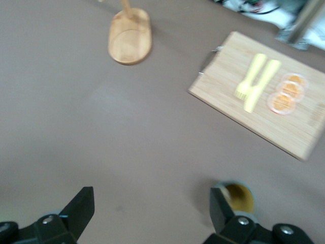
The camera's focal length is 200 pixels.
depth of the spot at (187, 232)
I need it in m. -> Close to 0.457 meters.
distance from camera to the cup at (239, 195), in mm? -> 460 millimeters from the camera.
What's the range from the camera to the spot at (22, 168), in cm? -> Around 54.7 centimeters.
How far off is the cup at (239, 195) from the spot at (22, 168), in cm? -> 58.1 centimeters
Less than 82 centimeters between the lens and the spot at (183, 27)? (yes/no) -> Yes.
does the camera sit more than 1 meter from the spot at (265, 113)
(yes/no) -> No.
